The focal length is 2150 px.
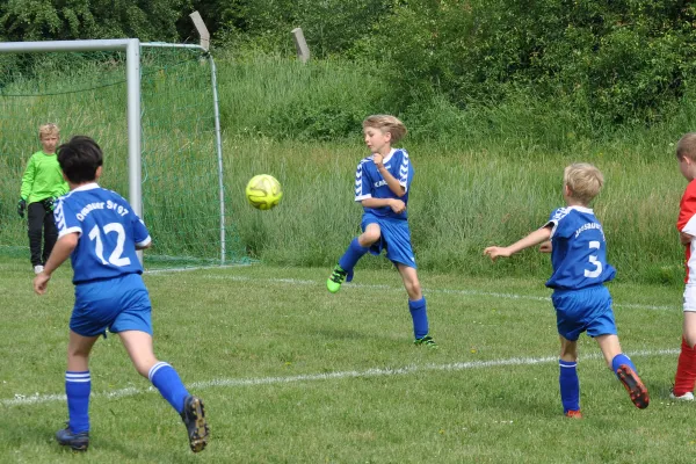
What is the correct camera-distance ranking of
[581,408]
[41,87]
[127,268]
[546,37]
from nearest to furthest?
[127,268] → [581,408] → [41,87] → [546,37]

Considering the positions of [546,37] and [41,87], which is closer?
[41,87]

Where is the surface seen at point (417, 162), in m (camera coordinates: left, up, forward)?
(-1.18, 1.18, 36.78)

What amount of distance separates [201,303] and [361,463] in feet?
34.7

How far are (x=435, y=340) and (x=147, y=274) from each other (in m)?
8.80

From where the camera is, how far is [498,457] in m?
10.8

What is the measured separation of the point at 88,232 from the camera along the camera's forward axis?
34.6ft

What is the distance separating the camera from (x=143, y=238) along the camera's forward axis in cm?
1100

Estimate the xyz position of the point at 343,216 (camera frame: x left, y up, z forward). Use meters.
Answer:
(0.06, 0.22, 30.58)

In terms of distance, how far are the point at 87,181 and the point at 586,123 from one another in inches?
1243

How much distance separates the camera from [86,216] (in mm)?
10547

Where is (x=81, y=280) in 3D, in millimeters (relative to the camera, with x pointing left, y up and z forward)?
(1313, -237, 10578)

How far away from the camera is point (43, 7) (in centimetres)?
6606

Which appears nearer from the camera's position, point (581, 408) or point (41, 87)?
point (581, 408)

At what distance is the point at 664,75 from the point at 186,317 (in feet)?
78.9

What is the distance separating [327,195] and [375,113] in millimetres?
16738

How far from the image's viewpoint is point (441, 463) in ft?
34.8

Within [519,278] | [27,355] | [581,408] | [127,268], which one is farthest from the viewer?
[519,278]

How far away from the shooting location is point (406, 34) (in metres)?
46.9

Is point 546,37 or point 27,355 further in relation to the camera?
point 546,37

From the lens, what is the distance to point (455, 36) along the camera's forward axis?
4769 cm

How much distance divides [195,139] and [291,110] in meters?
20.5

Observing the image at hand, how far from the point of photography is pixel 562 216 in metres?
12.1
